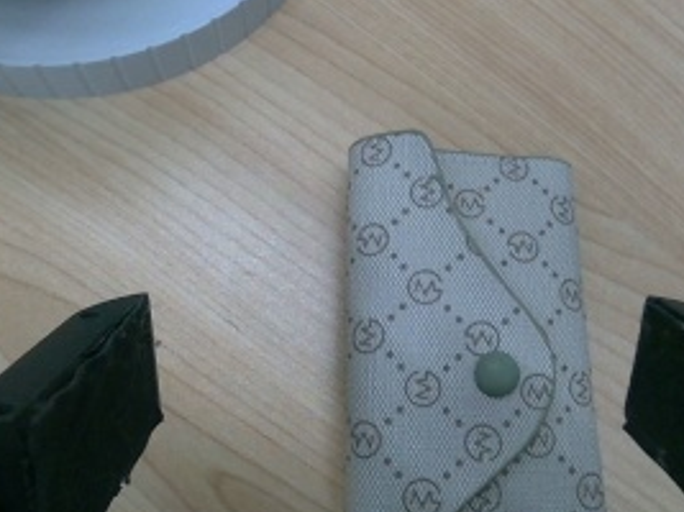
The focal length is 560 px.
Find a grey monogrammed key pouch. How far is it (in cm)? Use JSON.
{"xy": [472, 454], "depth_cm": 12.5}
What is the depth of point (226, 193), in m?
0.161
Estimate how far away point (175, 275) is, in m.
0.154
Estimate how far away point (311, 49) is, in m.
0.175
